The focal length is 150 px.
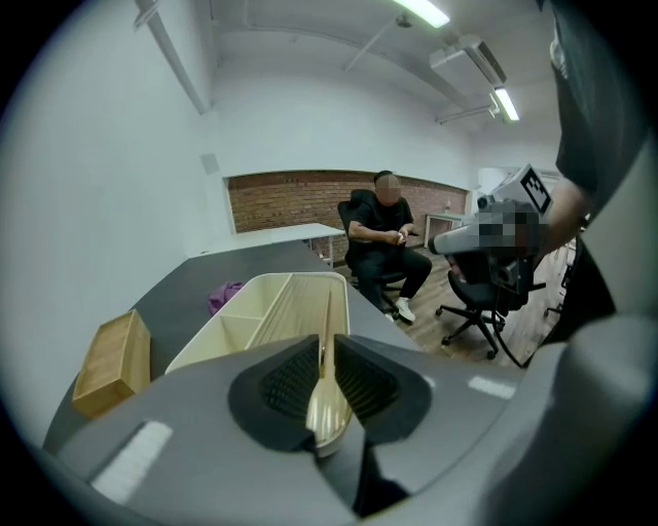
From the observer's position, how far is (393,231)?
106.9 centimetres

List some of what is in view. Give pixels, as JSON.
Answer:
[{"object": "box", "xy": [261, 317]}]

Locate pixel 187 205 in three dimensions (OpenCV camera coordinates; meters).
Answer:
(-1.003, -0.426, 0.872)

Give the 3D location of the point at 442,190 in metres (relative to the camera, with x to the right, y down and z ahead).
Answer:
(2.595, -1.632, 2.757)

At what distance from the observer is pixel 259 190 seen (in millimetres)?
1654

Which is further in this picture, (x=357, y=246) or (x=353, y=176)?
(x=353, y=176)

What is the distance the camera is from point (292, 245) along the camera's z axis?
93.6cm

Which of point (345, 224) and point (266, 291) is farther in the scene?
point (345, 224)

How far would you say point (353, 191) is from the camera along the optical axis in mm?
1320

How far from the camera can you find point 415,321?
120.0 cm

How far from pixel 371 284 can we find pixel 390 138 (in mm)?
2281

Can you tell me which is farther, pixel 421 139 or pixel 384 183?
pixel 421 139

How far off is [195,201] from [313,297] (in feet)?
4.700

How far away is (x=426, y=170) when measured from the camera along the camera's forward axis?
225.4 cm

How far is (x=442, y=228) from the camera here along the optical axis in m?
3.008

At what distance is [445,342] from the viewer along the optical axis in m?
0.905

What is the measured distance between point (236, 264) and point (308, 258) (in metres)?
0.341

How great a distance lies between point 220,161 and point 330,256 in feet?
5.014
